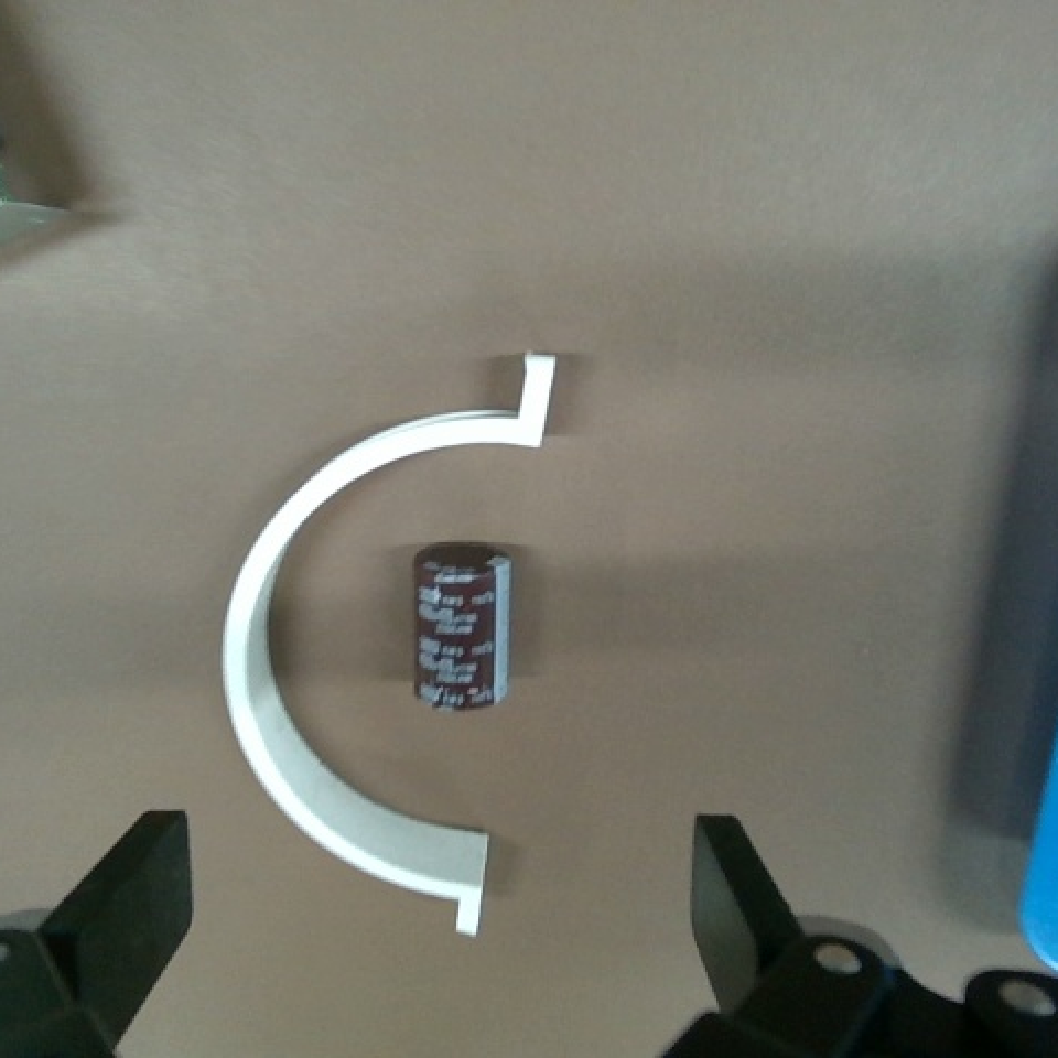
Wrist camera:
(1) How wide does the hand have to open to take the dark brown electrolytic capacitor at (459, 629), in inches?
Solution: 1.1 in
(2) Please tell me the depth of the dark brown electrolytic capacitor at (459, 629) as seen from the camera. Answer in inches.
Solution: 10.1 in
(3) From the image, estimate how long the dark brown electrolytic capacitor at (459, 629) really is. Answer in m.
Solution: 0.051 m
